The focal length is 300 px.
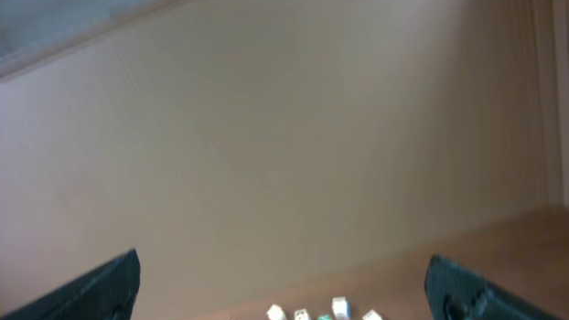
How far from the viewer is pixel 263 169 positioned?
2.309 ft

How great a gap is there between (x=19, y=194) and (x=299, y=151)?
0.700 m

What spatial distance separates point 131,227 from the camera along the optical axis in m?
0.758

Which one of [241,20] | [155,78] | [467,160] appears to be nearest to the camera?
[241,20]

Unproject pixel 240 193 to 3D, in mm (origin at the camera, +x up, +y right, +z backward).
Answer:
(-82, -108, -726)

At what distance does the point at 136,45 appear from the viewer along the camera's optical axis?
23.90 inches

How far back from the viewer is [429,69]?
24.70 inches

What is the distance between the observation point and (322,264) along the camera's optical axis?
0.806 meters

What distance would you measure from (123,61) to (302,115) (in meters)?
0.397

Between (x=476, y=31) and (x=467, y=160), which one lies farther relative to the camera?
(x=467, y=160)

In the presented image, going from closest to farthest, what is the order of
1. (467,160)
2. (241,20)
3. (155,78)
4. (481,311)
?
(481,311) → (241,20) → (155,78) → (467,160)

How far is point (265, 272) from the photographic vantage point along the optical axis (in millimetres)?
813

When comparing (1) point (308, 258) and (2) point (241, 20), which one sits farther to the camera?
(1) point (308, 258)

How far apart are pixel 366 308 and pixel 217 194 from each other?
44.0cm

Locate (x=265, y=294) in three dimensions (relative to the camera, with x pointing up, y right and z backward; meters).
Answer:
(-0.383, -0.053, -0.840)

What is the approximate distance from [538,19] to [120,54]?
33.75 inches

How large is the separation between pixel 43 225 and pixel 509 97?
3.816ft

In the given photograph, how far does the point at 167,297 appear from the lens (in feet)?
2.767

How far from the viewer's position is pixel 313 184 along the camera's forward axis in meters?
0.719

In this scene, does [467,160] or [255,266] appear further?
[255,266]

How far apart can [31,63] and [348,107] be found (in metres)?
0.686

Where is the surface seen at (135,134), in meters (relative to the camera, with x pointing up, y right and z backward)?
(0.057, -0.339, -0.673)

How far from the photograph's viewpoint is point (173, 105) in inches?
25.62
